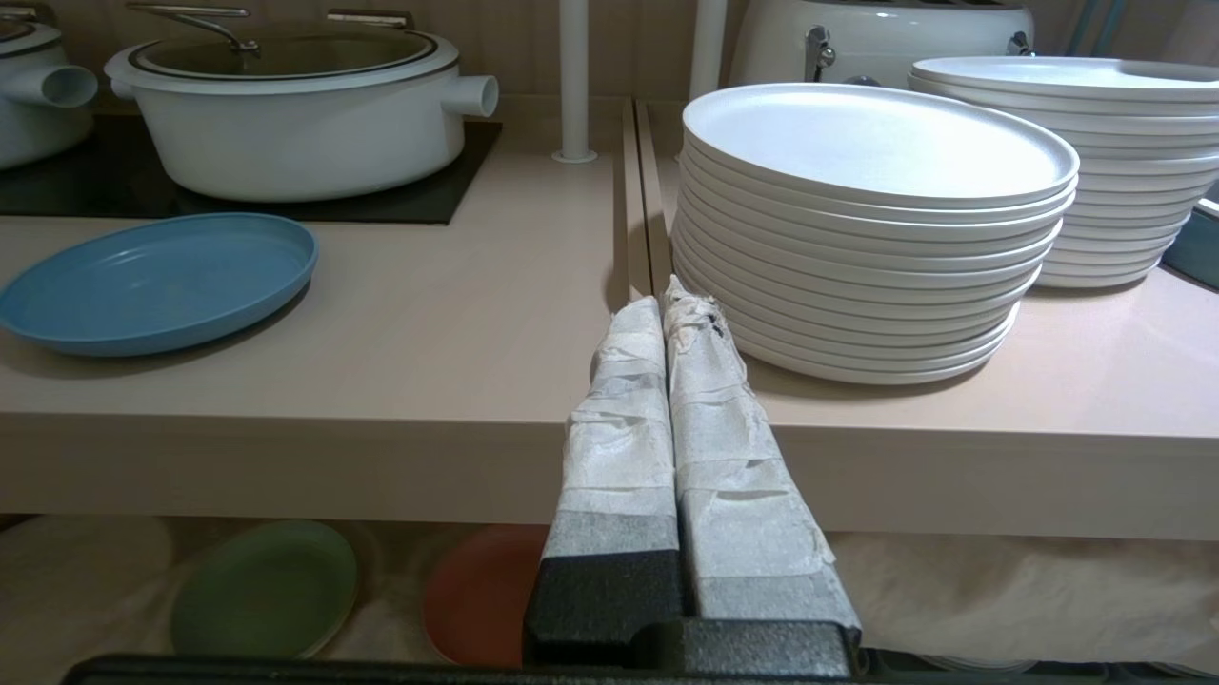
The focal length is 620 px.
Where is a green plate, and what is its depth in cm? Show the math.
Location: (264, 602)
Opposite edges: (183, 588), (356, 588)
Span in the image = 356 - 183 = 173 px
Real span ≈ 19.4 cm
Distance from the camera = focal length × real span / span in the image = 620 × 19.4 / 173 = 69.5 cm
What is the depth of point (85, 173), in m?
0.603
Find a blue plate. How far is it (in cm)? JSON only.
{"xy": [163, 286], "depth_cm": 43.0}
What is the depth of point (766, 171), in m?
0.311
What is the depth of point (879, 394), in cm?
34.9
